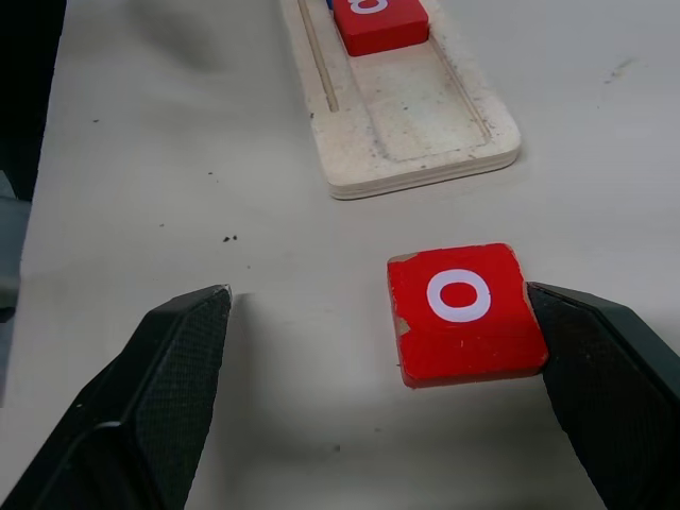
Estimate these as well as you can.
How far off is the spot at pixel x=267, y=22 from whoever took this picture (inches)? That's 7.1 in.
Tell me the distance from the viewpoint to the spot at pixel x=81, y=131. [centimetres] Roughly 15.3 cm.
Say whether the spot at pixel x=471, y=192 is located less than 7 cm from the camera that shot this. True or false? False
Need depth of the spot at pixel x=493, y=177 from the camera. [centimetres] I'd estimate 12.6 cm.
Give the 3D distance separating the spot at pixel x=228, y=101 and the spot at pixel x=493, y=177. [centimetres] About 9.8 cm, straight-line.
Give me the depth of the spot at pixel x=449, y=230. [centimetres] It's 11.9 cm away.
